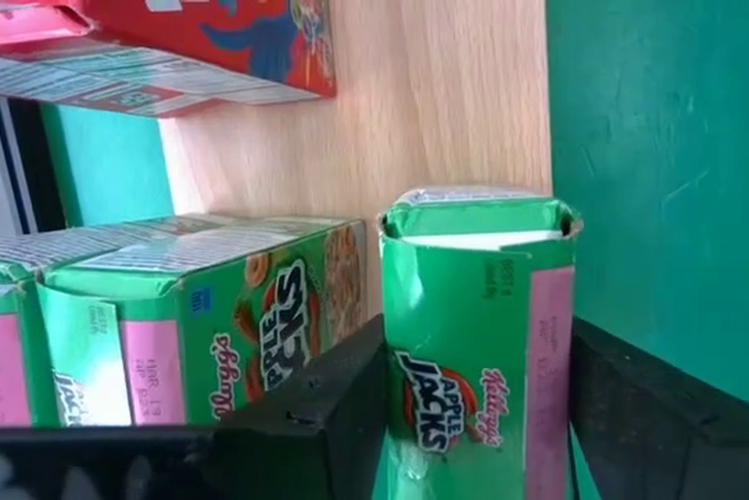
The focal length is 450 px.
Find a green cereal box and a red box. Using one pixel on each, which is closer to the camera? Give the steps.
Green cereal box: pixel (476, 243), depth ≈ 7.9 cm
Red box: pixel (149, 57), depth ≈ 11.6 cm
Depths: 7.9 < 11.6
Closer to the camera: green cereal box
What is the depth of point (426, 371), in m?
0.085
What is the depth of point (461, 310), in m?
0.080
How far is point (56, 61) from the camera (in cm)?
11.5
